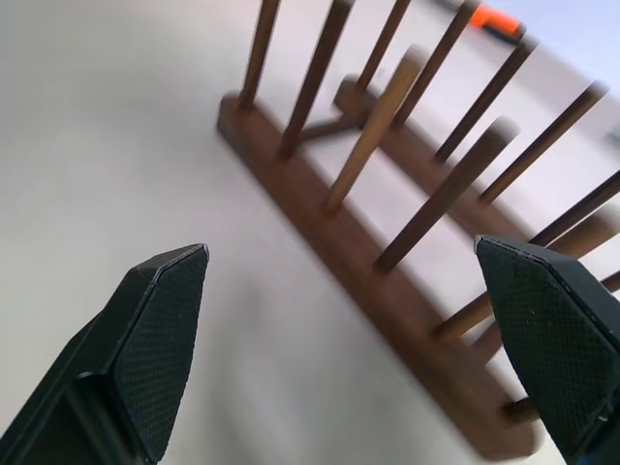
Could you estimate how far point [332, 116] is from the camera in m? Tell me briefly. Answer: The camera is separated from point [332, 116] by 0.292 meters.
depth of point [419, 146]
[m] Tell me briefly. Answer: The estimated depth of point [419, 146] from the camera is 0.264 meters.
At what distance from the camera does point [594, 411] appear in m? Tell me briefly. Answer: The estimated depth of point [594, 411] from the camera is 0.063 meters.
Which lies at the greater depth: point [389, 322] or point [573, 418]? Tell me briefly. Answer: In this photo, of point [389, 322] and point [573, 418], the more distant one is point [389, 322].
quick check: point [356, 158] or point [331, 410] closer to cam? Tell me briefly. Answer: Measured from the camera, the closer of point [356, 158] and point [331, 410] is point [331, 410].
